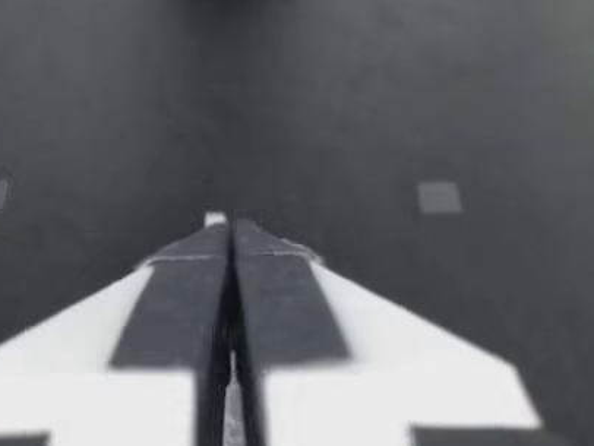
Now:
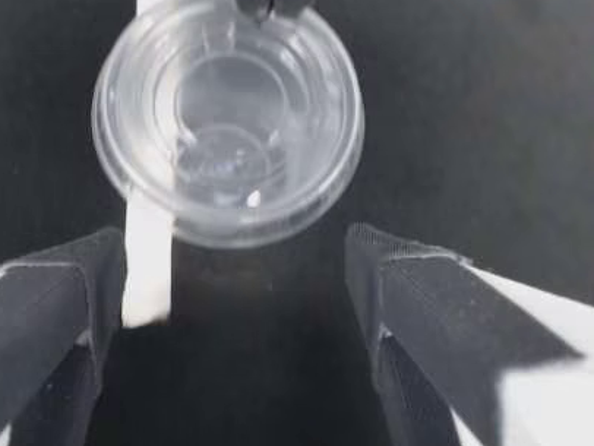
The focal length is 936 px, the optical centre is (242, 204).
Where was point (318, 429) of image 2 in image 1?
out of view
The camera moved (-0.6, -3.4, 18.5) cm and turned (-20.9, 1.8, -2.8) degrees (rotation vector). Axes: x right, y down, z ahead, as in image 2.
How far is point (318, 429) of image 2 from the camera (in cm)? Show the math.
Same point in image 1: out of view, so can't triangulate
Depth ≈ 17.0 cm
